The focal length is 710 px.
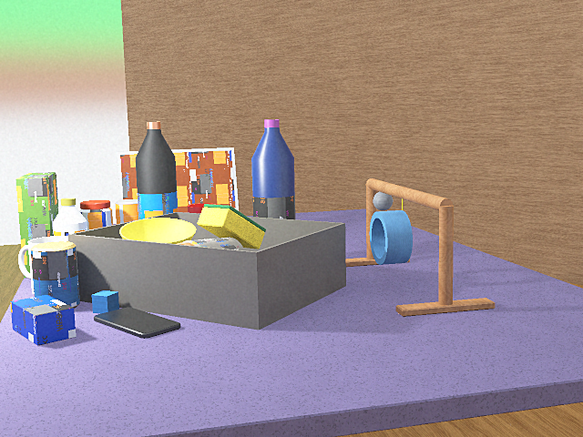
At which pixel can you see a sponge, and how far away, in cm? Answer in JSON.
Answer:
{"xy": [231, 225], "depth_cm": 124.0}

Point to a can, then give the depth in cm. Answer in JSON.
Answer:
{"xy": [56, 271], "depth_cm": 118.1}

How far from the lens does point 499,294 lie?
4.066 ft

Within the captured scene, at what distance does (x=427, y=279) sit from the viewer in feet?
4.452

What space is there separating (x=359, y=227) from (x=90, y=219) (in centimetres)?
75.8

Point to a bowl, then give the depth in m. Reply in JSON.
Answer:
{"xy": [158, 230], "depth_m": 1.349}

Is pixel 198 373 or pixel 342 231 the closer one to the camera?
pixel 198 373

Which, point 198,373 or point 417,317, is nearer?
point 198,373

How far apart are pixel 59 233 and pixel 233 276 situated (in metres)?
0.531

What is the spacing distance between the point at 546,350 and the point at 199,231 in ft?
2.518

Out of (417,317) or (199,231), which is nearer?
(417,317)

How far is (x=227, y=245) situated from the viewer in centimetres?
123.2

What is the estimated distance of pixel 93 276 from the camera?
123.5 cm

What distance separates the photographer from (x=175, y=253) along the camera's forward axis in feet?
3.714

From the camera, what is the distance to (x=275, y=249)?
43.22 inches

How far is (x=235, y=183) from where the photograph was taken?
2.171 meters

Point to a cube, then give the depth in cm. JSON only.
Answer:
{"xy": [105, 301], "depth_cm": 117.1}

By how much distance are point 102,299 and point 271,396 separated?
464mm

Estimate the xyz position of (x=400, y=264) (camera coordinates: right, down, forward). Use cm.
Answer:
(23.1, 9.8, 149.8)

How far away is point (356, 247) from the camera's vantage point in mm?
1698

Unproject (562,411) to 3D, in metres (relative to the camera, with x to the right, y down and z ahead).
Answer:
(0.889, 0.635, 2.314)
